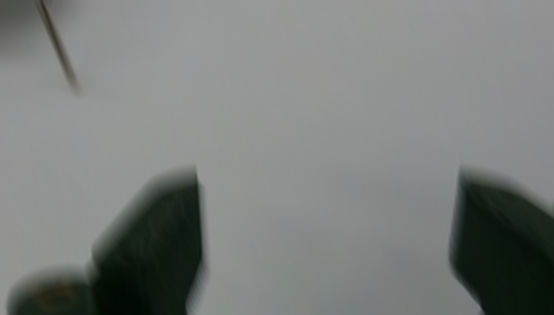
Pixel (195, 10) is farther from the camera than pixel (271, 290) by 0.180 meters.
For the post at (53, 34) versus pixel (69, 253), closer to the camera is pixel (69, 253).
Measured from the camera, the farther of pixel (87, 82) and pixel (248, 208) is pixel (87, 82).
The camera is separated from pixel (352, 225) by 0.166 meters.
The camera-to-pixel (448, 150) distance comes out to 0.189 meters.
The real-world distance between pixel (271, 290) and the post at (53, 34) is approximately 0.204 meters.
